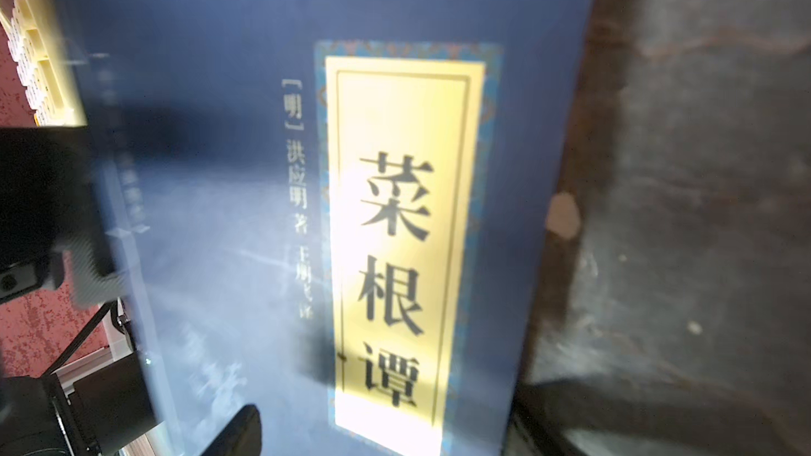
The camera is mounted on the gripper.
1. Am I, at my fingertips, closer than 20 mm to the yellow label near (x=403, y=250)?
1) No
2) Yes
1)
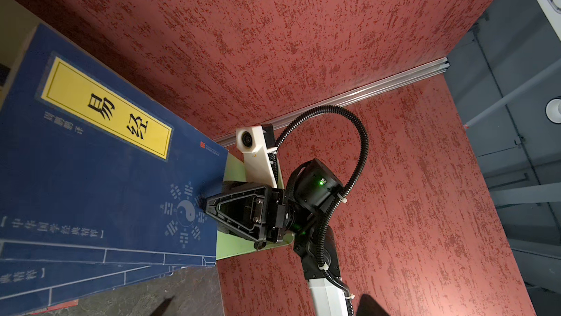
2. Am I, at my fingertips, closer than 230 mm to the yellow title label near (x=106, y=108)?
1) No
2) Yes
2)
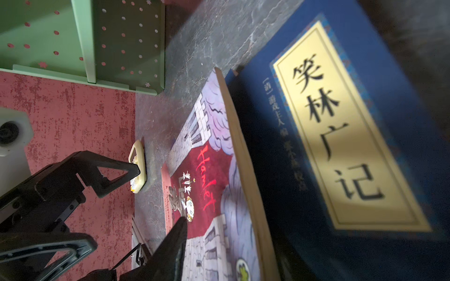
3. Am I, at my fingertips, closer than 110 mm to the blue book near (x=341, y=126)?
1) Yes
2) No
1)
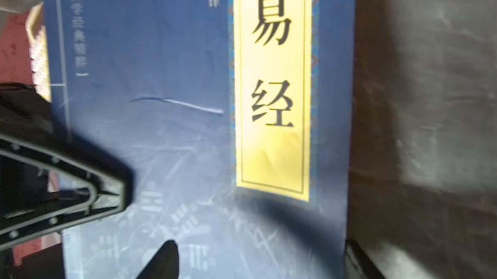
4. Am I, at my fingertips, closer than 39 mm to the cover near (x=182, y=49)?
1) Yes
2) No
2)
